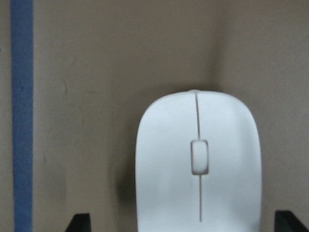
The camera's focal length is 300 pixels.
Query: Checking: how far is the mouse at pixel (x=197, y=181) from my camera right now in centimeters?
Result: Estimated at 13.6 cm.
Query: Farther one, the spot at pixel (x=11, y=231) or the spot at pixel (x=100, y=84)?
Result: The spot at pixel (x=11, y=231), I'd say.
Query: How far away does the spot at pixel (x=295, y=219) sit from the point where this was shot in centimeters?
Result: The depth is 13.2 cm.
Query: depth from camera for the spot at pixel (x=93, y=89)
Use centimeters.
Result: Its depth is about 14.6 cm.
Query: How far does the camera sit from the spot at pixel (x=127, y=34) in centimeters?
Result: The camera is 13.8 cm from the spot at pixel (x=127, y=34).
